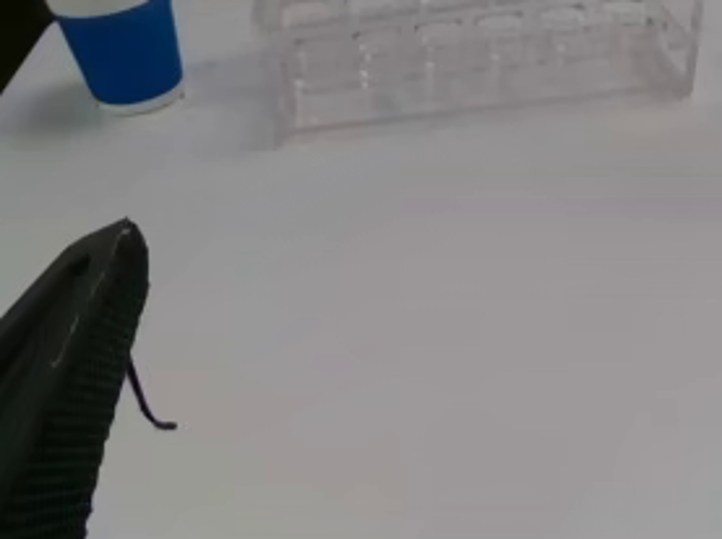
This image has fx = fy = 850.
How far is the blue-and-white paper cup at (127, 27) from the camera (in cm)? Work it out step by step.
Actual size ≈ 6.3 cm
Opposite edges: (66, 37), (174, 20)
Size in the image = sqrt((174 - 66)^2 + (37 - 20)^2) = 109 px
Depth = focal length * actual size / size in the image = 850 * 6.3 / 109 = 49.1 cm
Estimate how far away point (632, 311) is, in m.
0.348
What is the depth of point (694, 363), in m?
0.324
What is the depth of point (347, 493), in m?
0.296
